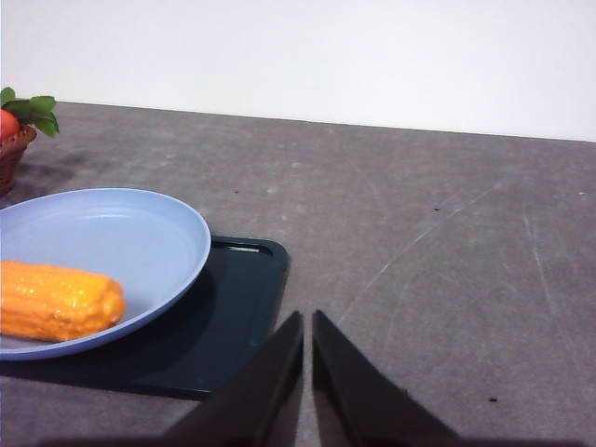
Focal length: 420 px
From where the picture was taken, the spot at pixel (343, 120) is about 72 cm away.
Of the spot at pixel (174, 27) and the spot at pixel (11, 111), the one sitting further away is the spot at pixel (174, 27).
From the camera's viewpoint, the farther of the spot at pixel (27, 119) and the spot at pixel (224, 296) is the spot at pixel (27, 119).
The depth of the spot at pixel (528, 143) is 68 cm.
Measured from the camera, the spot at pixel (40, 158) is 54 cm away.
